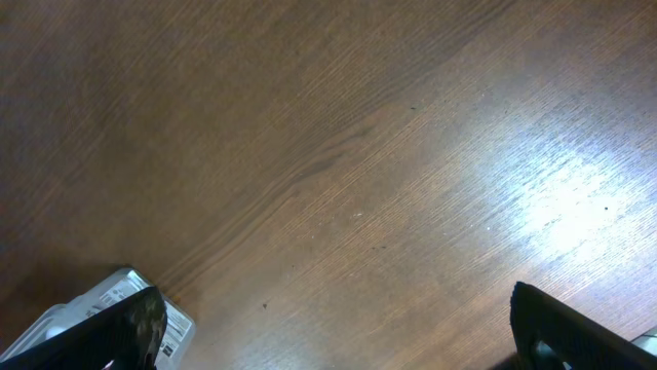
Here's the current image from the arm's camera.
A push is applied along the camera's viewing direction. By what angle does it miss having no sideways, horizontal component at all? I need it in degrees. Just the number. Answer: 15
